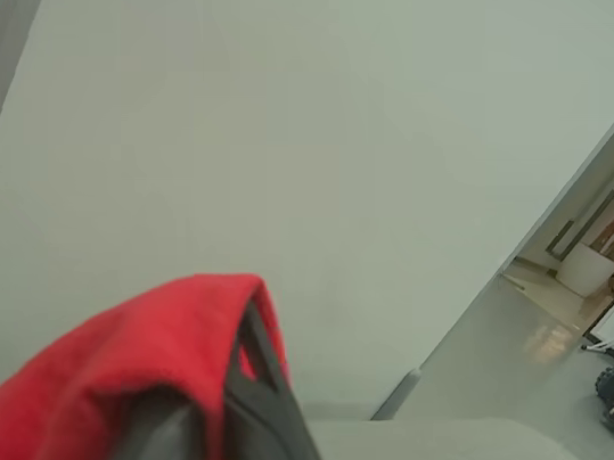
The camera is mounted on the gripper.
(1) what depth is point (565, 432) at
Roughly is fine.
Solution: 2.29 meters
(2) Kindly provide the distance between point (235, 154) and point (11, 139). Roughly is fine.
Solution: 0.25 meters
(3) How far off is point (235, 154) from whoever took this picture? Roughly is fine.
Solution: 0.64 meters
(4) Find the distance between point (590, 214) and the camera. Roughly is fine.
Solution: 4.33 meters
